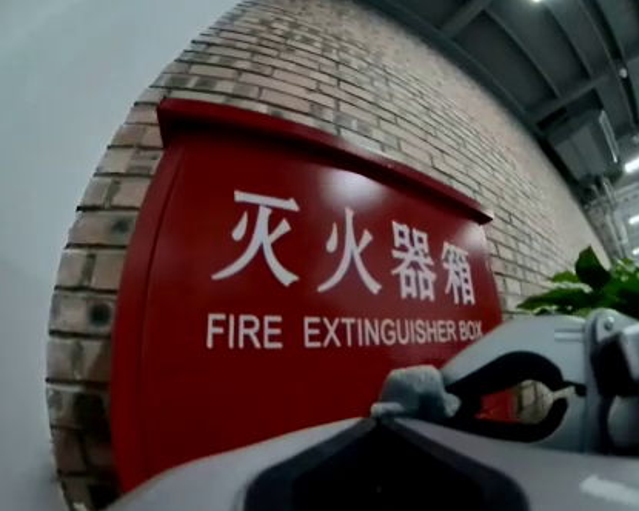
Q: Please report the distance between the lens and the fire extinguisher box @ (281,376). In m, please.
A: The depth is 0.115 meters.
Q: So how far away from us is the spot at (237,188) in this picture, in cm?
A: Around 15.3 centimeters.
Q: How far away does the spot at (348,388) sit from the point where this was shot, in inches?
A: 4.8 inches from the camera.
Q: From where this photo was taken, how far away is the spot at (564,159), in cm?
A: Around 191.5 centimeters.
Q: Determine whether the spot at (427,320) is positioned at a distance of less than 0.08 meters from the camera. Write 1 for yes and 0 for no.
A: 0
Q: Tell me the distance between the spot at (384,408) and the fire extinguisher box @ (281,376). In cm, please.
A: 6.1 centimeters or so.
